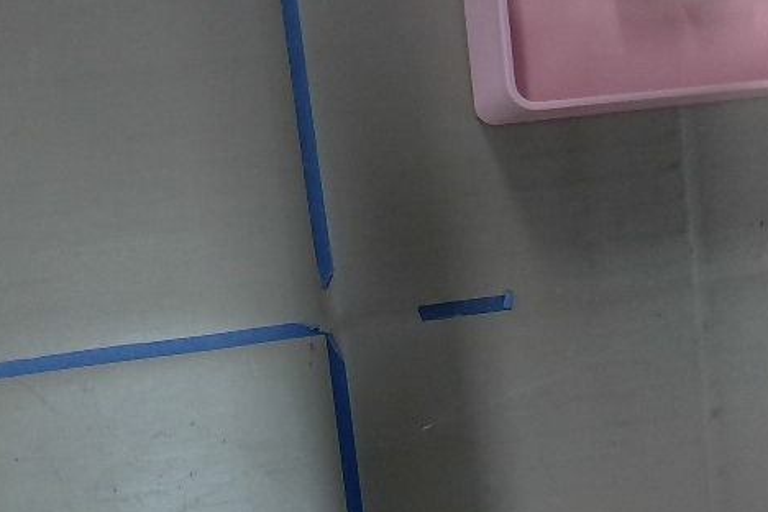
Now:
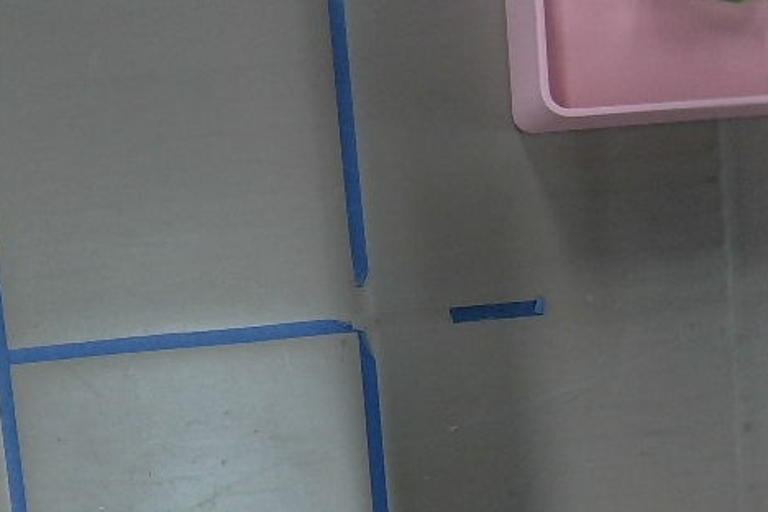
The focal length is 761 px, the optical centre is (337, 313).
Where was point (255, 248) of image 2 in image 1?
[214, 252]
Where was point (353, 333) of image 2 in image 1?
[320, 336]
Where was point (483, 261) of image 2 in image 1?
[449, 257]
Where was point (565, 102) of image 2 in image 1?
[530, 95]
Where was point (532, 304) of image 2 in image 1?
[501, 299]
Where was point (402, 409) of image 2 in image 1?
[373, 411]
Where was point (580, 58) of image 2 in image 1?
[540, 47]
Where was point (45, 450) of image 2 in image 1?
[2, 472]
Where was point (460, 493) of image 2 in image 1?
[434, 493]
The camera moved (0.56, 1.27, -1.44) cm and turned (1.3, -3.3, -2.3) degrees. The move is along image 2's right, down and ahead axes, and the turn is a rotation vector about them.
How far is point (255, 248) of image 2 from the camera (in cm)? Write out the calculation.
Same point in image 1: (214, 252)
Lens distortion: small
With the camera's turn undone = (214, 252) rotated by (-1.3, 3.3, 2.3) degrees = (261, 266)
Shift in y = 266 − 248 = 18 px
Pixels from centre = 266 − 313 = -47 px
Depth = (focal length × move down − pixels from centre × move ahead) ÷ shift = (761 × 1.27 − (-47) × (-1.44)) ÷ 18 = (966.47 − 67.68) ÷ 18 = 898.79 ÷ 18 = 49.9 cm
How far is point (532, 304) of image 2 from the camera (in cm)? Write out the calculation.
Same point in image 1: (501, 299)
Lens distortion: small
With the camera's turn undone = (501, 299) rotated by (-1.3, 3.3, 2.3) degrees = (548, 324)
Shift in y = 324 − 304 = 20 px
Pixels from centre = 324 − 313 = 11 px
Depth = (focal length × move down − pixels from centre × move ahead) ÷ shift = (761 × 1.27 − 11 × (-1.44)) ÷ 20 = (966.47 − (-15.84)) ÷ 20 = 982.31 ÷ 20 = 49.1 cm
